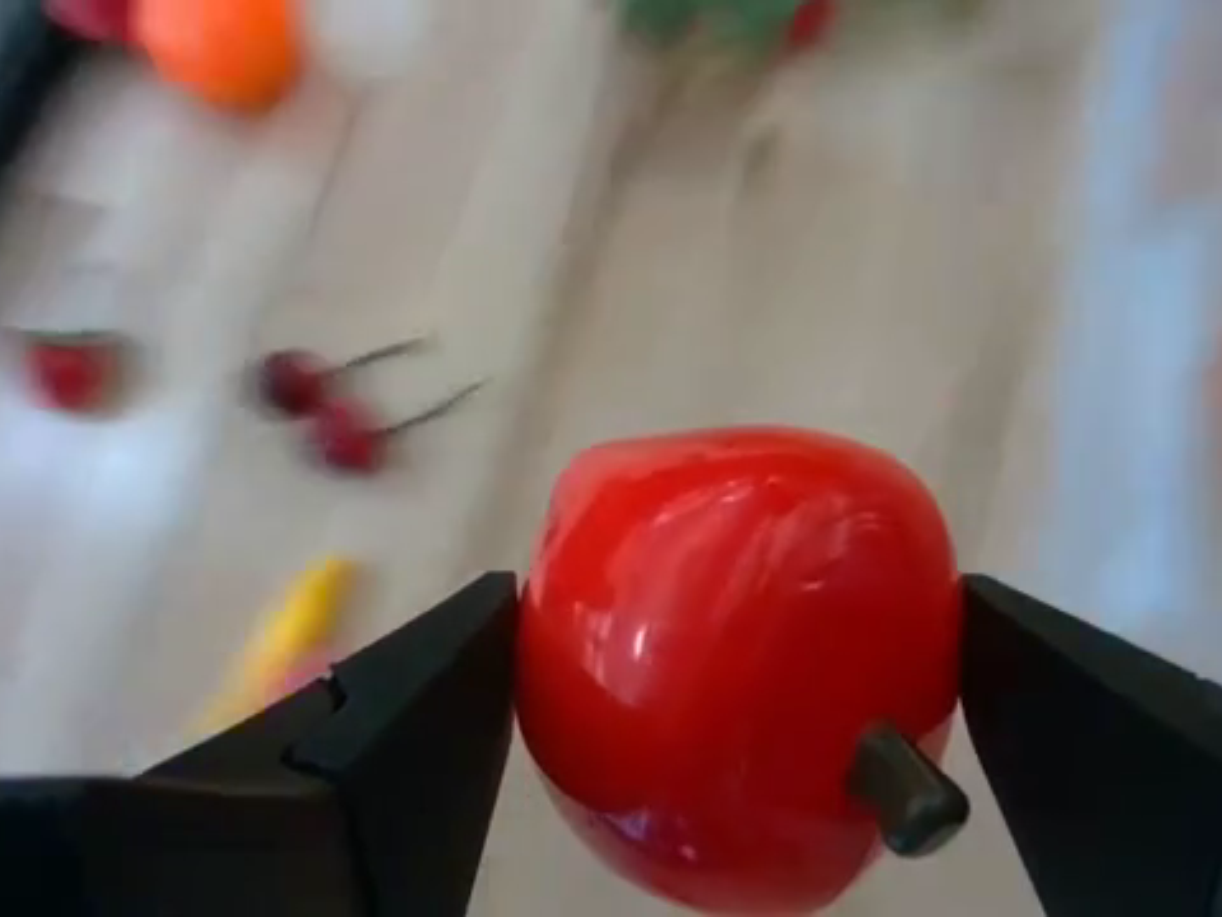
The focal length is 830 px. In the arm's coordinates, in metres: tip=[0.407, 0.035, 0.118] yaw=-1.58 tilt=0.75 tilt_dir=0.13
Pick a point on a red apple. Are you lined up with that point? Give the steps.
Red apple: pixel (734, 655)
Spot straight below the gripper: (734, 611)
Gap right in the image ≈ 0.001 m
Gap up in the image ≈ -0.010 m
Image right, in the arm's axes = (cos(yaw), sin(yaw)) = (cos(-1.58), sin(-1.58)) = (-0.009, -1.000)
Image up, in the arm's axes = (-sin(yaw), cos(yaw)) = (1.000, -0.009)
Move = gap right × image right + gap up × image up = 0.001 × (-0.009, -1.000) + (-0.010) × (1.000, -0.009) = (-0.010, -0.001) m
Goal = tip + move = (0.407, 0.035) + (-0.010, -0.001) = (0.397, 0.034) m
Length of the move = √((-0.010)² + (-0.001)²) = 0.010 m
Lined up (within 0.02 m)? 0.010 < 0.02, so yes
